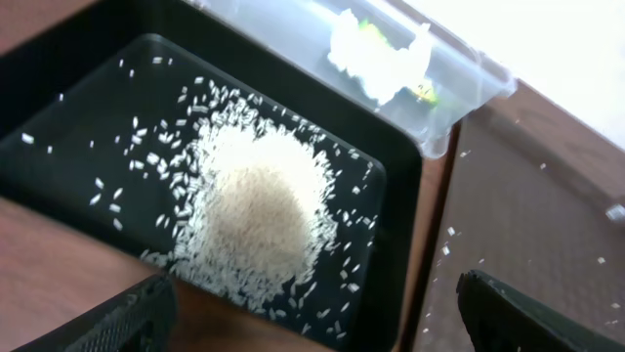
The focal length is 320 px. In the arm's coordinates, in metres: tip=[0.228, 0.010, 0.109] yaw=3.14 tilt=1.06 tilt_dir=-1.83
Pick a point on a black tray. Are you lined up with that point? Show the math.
Black tray: at (46, 66)
Where the gripper would land, going straight down: (228, 328)
Gap right in the image: about -0.139 m
Gap up in the image: about 0.140 m
Image right, in the arm's axes = (cos(yaw), sin(yaw)) = (cos(3.14), sin(3.14)) = (-1.000, 0.002)
Image up, in the arm's axes = (-sin(yaw), cos(yaw)) = (-0.002, -1.000)
Move = gap right * image right + gap up * image up = -0.139 * (-1.000, 0.002) + 0.140 * (-0.002, -1.000) = (0.139, -0.140) m
New position = tip + move = (0.228, 0.010) + (0.139, -0.140) = (0.367, -0.130) m
Distance to move = sqrt(0.139^2 + (-0.140)^2) = 0.197 m
Lined up (within 0.02 m)? 0.197 >= 0.02, so no
